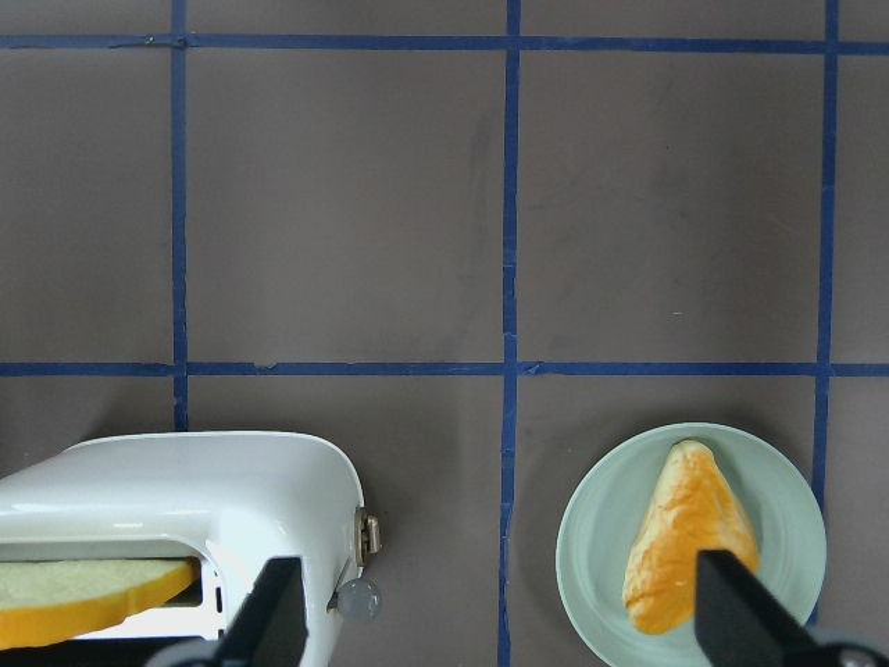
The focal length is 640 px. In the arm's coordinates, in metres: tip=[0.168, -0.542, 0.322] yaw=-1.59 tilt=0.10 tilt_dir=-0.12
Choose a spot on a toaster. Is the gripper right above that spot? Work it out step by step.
Toaster: pixel (167, 514)
Going straight down, the gripper lands at: (461, 413)
Error right in the picture ≈ -0.151 m
Error up in the picture ≈ -0.030 m
Picture right, in the arm's axes = (cos(yaw), sin(yaw)) = (cos(-1.59), sin(-1.59)) = (-0.019, -1.000)
Picture up, in the arm's axes = (-sin(yaw), cos(yaw)) = (1.000, -0.019)
Move = error right · picture right + error up · picture up = -0.151 · (-0.019, -1.000) + (-0.030) · (1.000, -0.019) = (-0.027, 0.152) m
New position = tip + move = (0.168, -0.542) + (-0.027, 0.152) = (0.141, -0.390) m
Length of the move = √((-0.027)² + 0.152²) = 0.154 m
Lined up (within 0.02 m)? 0.154 ≥ 0.02, so no
